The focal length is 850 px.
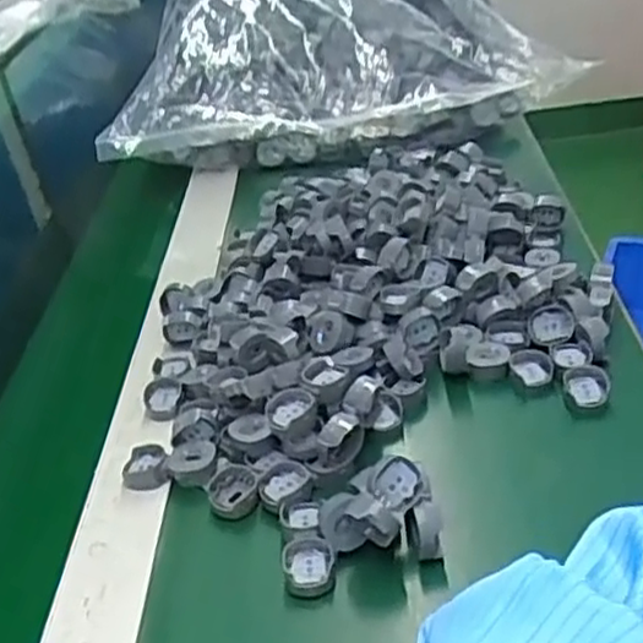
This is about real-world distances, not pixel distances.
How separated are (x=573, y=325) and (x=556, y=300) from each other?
21 mm

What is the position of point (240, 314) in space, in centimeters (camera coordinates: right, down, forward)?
(-5.6, -0.5, 59.3)

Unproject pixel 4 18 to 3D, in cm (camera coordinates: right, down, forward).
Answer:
(-53.6, -51.0, 146.2)

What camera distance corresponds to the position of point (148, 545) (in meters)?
0.456

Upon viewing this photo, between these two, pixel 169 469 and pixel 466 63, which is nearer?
pixel 169 469

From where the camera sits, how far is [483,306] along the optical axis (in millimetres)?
571

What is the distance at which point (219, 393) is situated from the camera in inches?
20.26

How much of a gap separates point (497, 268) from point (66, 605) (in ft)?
1.127

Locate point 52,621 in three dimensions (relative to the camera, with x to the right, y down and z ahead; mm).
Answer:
(-135, 150, 418)

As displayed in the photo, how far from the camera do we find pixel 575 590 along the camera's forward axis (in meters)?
0.285

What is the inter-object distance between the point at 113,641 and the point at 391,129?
1.888 ft

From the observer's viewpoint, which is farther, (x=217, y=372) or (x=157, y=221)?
(x=157, y=221)

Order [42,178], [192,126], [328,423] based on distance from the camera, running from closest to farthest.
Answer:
[328,423], [192,126], [42,178]

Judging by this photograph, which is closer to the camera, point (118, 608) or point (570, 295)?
point (118, 608)

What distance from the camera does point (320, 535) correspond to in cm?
42.6

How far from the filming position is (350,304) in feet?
1.796

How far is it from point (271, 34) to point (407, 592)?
62.4 cm

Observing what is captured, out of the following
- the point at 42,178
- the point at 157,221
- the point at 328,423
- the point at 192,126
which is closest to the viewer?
the point at 328,423

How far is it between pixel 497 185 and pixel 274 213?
0.191m

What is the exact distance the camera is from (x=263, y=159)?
0.854m

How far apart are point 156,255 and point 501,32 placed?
0.432 metres

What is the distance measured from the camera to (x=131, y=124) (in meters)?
0.807

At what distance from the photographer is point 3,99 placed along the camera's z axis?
141.2cm
